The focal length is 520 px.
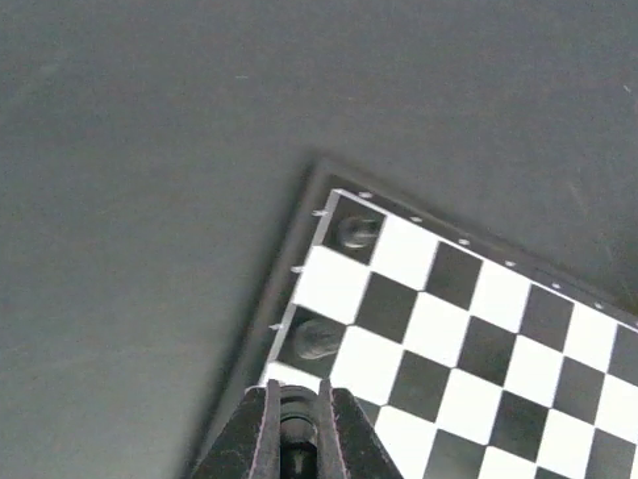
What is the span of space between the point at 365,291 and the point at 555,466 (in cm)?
14.6

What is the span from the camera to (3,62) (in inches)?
9.83

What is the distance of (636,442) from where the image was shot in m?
0.306

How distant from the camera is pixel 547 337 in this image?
29.9cm

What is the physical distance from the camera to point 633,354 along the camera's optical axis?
1.032 feet

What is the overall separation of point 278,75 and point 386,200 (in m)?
0.093

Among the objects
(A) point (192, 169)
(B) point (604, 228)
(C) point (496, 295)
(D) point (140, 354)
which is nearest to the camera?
(D) point (140, 354)

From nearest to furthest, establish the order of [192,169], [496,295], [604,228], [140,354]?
[140,354] < [192,169] < [496,295] < [604,228]

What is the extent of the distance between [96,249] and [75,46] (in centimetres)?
10.7

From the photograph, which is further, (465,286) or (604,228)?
(604,228)

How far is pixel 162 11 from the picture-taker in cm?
27.7

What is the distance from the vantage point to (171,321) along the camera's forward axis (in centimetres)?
25.5

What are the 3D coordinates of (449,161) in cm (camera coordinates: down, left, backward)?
(-4.7, -7.8, -31.5)

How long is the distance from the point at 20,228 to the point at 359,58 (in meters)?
0.208

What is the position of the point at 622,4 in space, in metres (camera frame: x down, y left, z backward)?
(-0.170, -0.220, -0.378)

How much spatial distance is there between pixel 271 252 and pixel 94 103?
0.120 m

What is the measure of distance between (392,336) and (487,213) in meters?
0.103

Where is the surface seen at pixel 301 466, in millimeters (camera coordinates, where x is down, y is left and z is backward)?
(37, 3, -85)

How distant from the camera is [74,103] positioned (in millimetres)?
257

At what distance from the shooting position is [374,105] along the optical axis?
30.6 cm

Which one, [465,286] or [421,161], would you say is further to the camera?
[421,161]

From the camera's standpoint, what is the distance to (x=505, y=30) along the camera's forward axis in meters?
0.343

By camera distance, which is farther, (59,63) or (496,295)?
(496,295)
